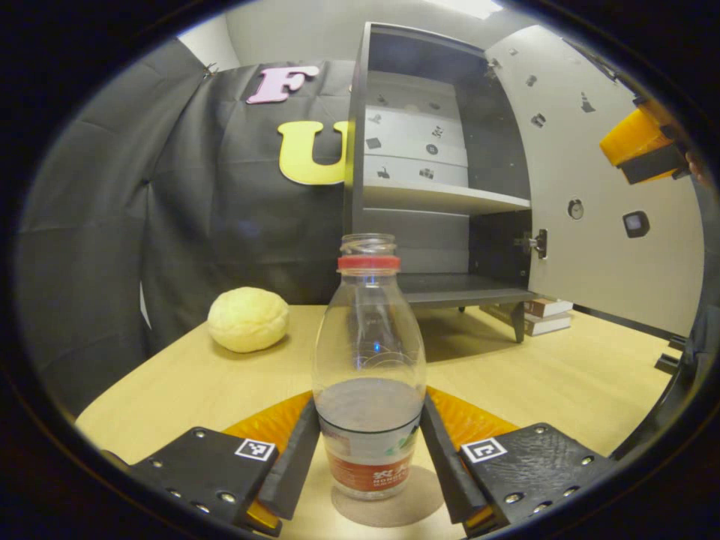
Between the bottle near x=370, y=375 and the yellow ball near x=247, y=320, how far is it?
Roughly 377 millimeters.

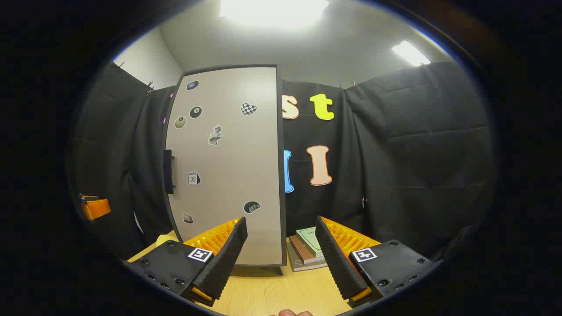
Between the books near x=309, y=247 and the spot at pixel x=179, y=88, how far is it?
Roughly 917 millimeters.

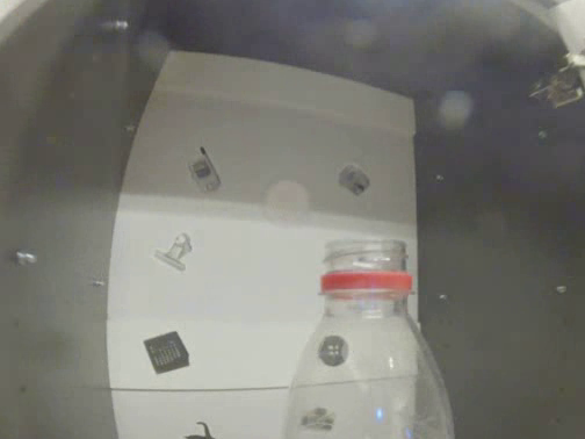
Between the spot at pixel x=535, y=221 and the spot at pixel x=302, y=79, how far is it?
Roughly 386 millimeters.

